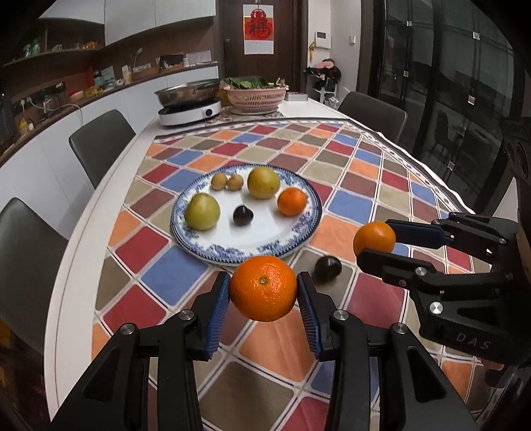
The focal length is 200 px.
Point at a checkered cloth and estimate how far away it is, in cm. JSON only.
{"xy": [365, 159], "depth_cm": 42.9}
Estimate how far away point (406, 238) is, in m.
0.131
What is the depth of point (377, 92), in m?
1.374
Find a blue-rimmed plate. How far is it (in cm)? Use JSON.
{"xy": [212, 255], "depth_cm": 22.7}
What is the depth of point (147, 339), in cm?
6.3
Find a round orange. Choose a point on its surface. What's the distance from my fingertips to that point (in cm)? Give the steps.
Where the fingertips would meet: at (262, 278), depth ~ 13.1 cm
Round orange: at (263, 292), depth ~ 10.1 cm
Ahead = object depth - fingertip depth = 10.1 - 13.1 = -3.0 cm
Right of the fingertips ~ 0.0 cm
Down from the fingertips ~ 0.0 cm
Straight-line distance = sqrt(ahead**2 + right**2 + down**2) = sqrt((-3.0)**2 + 0.0**2 + 0.0**2) = 3.0 cm
